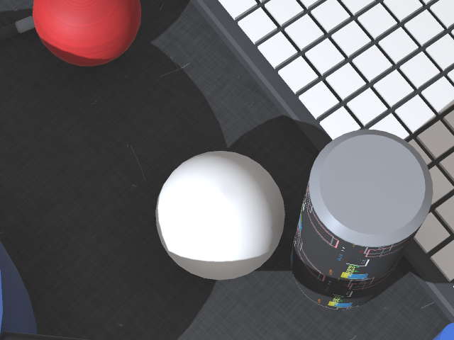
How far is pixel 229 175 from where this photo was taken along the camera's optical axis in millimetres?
529

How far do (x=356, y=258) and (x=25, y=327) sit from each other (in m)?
0.169

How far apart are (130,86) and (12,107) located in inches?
2.69

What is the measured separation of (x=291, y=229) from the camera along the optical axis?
58.7 cm

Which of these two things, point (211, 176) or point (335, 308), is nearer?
point (211, 176)

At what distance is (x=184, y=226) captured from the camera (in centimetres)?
52.6

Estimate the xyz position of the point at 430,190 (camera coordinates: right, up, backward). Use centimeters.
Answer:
(8.6, -0.9, -45.6)

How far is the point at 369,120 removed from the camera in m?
0.590

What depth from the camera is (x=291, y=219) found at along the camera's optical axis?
0.589m

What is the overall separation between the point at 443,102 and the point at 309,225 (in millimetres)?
156

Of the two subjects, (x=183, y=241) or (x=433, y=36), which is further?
(x=433, y=36)

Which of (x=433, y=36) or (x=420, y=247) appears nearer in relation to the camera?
(x=420, y=247)

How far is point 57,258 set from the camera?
0.581 meters

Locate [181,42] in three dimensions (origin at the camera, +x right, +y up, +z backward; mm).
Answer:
(-27, 74, -624)

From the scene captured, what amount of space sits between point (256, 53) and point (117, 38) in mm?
80

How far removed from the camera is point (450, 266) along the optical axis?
56.3 centimetres

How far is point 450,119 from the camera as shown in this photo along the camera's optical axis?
0.591 m

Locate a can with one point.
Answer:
(358, 217)
